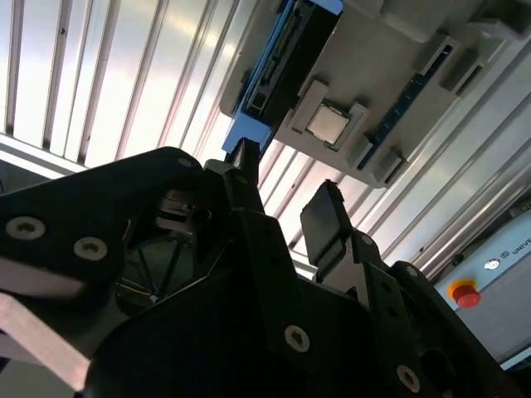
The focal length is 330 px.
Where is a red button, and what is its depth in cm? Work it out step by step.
Pixel: (465, 294)
Edges: (458, 287), (474, 306)
Size in the image = sqrt((474 - 458)^2 + (306 - 287)^2) = 25 px
Physical size ≈ 3.0 cm
Depth = focal length * physical size / size in the image = 330 * 3.0 / 25 = 39.6 cm
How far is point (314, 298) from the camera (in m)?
0.086
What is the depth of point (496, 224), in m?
0.407
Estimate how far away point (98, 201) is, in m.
0.077
